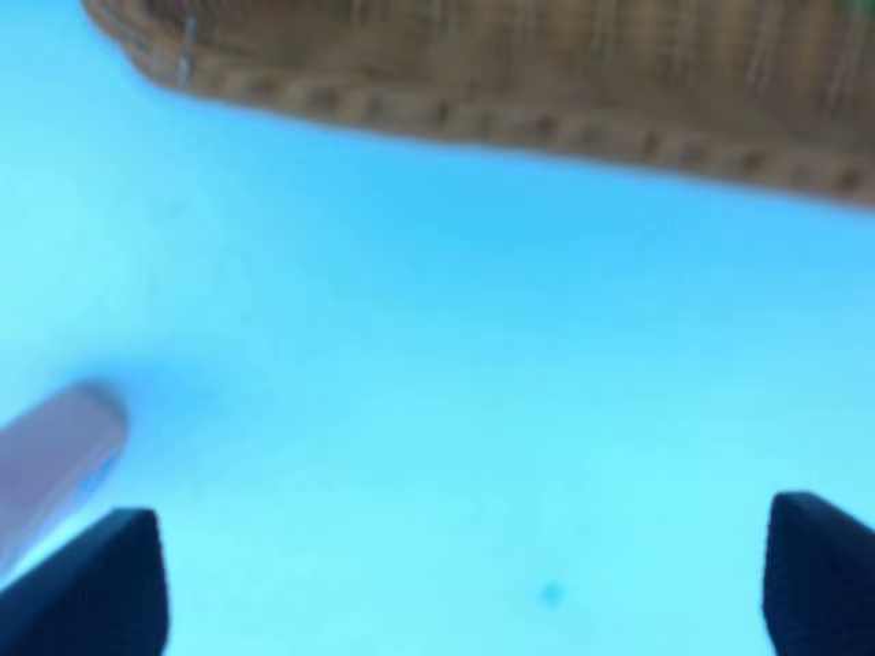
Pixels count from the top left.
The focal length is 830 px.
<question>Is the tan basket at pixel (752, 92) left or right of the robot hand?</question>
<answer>right</answer>
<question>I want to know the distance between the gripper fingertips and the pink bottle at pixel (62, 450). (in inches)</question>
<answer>about 7.1 in</answer>
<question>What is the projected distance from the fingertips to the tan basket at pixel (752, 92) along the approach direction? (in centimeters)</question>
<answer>about 15.6 cm</answer>
